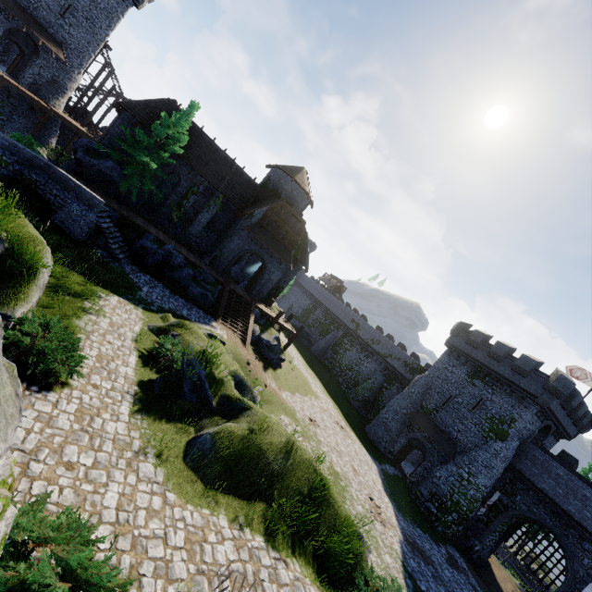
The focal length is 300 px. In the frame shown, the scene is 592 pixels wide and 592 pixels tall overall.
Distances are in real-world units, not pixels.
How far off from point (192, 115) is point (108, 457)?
23811 mm

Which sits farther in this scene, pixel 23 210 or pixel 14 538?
pixel 23 210

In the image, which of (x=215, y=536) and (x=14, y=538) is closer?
(x=14, y=538)

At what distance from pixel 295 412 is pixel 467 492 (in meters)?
16.8

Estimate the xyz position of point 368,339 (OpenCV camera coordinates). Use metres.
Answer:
(11.48, 6.80, 46.81)

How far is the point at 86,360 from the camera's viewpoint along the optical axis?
27.3 feet

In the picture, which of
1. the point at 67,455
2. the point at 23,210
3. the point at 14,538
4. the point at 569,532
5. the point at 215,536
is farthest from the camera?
the point at 569,532

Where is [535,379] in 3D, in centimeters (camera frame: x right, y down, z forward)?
(2144, 751, 2655)

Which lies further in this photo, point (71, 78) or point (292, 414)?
point (71, 78)

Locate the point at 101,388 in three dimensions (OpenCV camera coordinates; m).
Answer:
(-5.53, 2.61, 8.41)

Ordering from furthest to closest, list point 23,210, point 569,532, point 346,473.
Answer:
point 569,532
point 346,473
point 23,210

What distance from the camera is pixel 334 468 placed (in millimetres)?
20547

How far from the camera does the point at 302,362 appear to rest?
4091 cm

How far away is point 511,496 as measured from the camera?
86.3ft

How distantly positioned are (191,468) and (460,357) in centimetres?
3238

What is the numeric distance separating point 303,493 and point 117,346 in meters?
8.27

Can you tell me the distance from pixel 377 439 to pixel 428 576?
15.4 meters

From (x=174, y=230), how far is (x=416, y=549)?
30.7 meters

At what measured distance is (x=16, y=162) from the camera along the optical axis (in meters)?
15.1

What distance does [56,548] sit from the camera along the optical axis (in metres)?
3.89

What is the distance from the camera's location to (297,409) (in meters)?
24.8

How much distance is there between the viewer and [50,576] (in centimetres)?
338

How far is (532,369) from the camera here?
26.9 metres
